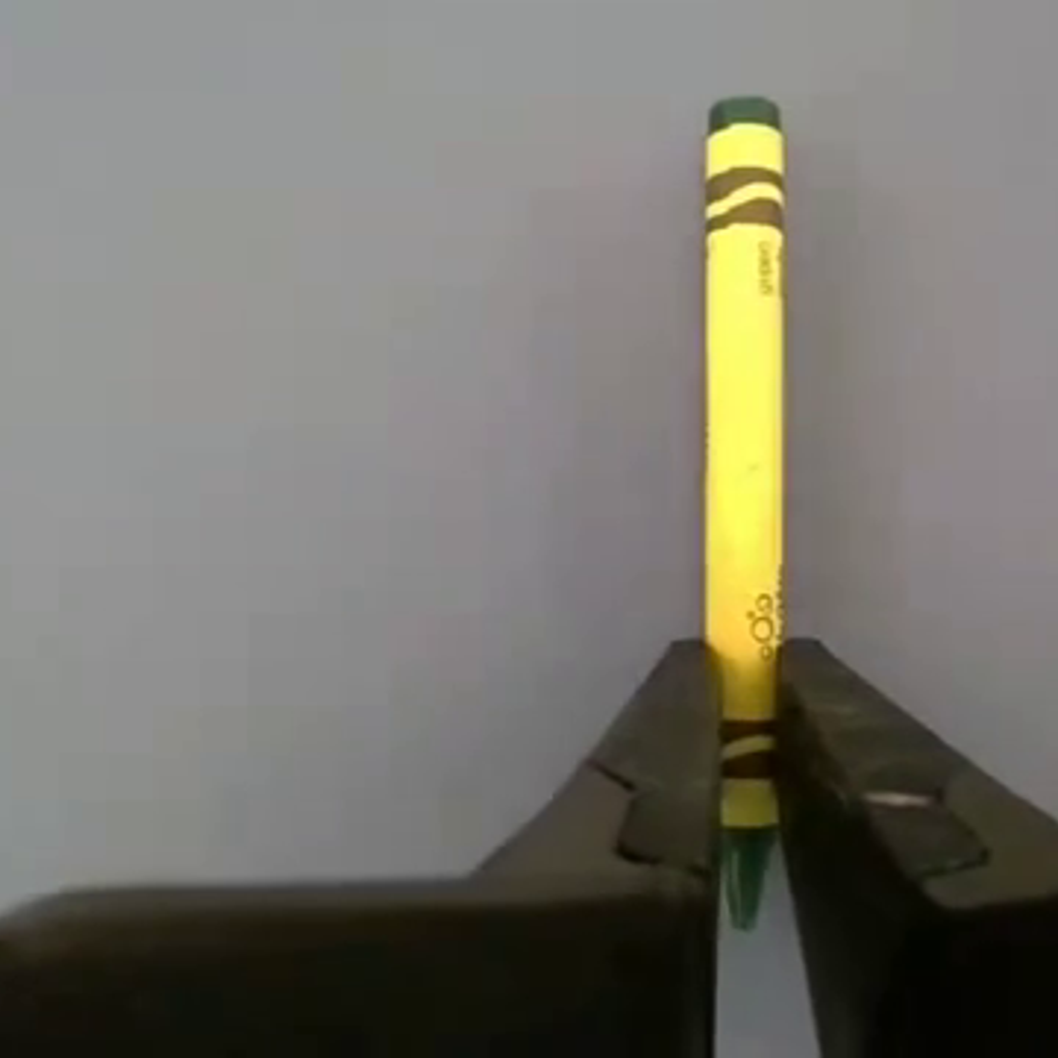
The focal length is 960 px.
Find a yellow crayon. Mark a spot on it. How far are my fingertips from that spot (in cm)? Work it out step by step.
Where the fingertips would meet: at (759, 686), depth ≈ 10.9 cm
Yellow crayon: at (745, 442), depth ≈ 10.0 cm
Forward = object depth - fingertip depth = 10.0 - 10.9 = -0.9 cm
Right of the fingertips ≈ -0.2 cm
Down from the fingertips ≈ -2.7 cm
Distance = √(forward² + right² + down²) = √((-0.9)² + (-0.2)² + (-2.7)²) = 2.9 cm
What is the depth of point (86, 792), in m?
0.12
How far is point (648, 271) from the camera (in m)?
0.12
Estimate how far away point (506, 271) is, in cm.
12.1
